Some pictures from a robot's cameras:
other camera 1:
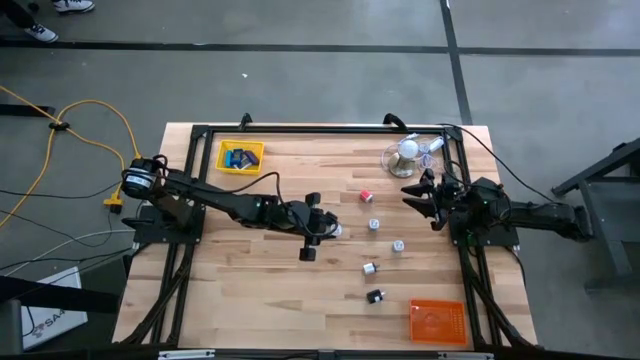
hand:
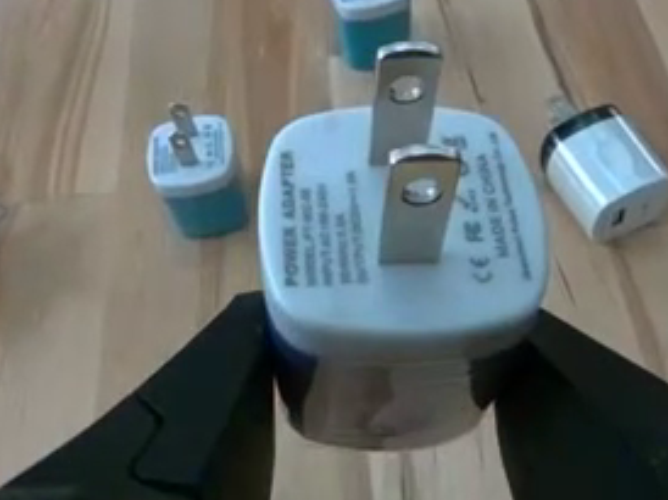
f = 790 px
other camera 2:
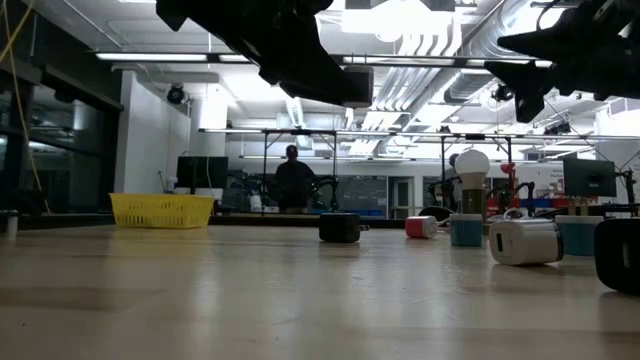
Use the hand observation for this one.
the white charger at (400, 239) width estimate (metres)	0.03
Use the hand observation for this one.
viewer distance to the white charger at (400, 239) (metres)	0.08
